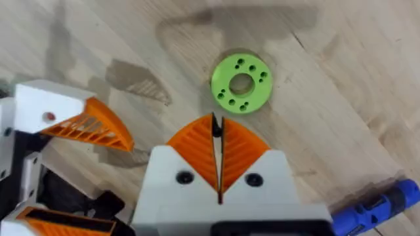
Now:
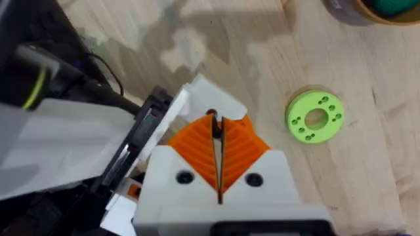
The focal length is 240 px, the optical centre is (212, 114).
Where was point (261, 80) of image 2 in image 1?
[172, 65]
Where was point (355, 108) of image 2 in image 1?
[283, 60]
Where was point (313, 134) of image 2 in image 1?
[246, 103]
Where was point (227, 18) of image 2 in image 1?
[111, 15]
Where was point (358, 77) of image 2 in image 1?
[271, 26]
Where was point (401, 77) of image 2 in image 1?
[319, 9]
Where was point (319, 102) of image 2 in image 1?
[237, 67]
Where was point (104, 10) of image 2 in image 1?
[0, 49]
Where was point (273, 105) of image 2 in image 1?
[197, 86]
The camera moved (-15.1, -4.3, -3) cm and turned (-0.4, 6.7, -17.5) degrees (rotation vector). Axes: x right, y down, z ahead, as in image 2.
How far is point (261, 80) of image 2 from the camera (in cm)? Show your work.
Match in image 1: (172, 65)
Lens distortion: small
With the camera's turn undone = (172, 65) rotated by (0.4, -6.7, 17.5) degrees = (160, 48)
Parallax in x = 160 - 261 = -101 px
Pixels from centre = 160 - 212 = -52 px
Depth = (focal length * move right - pixels from centre * move ahead) / parallax = (240 * (-15.1) - (-52) * (-3)) / (-101) = (-3624 - 156) / (-101) = -3780 / (-101) = 37.4 cm
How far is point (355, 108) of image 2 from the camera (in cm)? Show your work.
Match in image 1: (283, 60)
Lens distortion: small
With the camera's turn undone = (283, 60) rotated by (0.4, -6.7, 17.5) degrees = (267, 79)
Parallax in x = 267 - 355 = -88 px
Pixels from centre = 267 - 212 = 55 px
Depth = (focal length * move right - pixels from centre * move ahead) / parallax = (240 * (-15.1) - 55 * (-3)) / (-88) = (-3624 - (-165)) / (-88) = -3459 / (-88) = 39.3 cm
